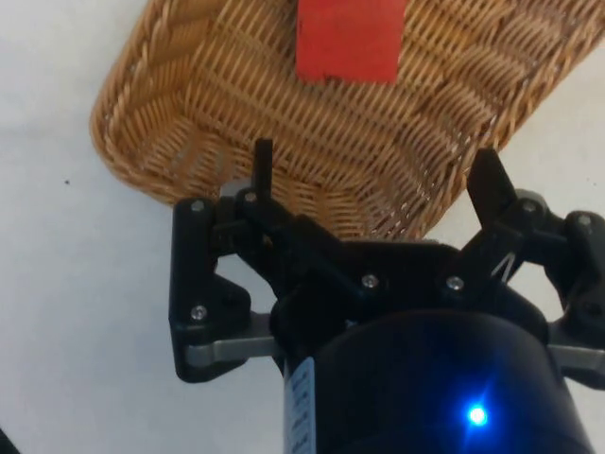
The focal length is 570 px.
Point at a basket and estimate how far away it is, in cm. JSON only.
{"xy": [372, 160], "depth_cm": 36.0}
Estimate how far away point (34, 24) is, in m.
0.330
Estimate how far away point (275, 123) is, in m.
0.345
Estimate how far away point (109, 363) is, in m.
0.474
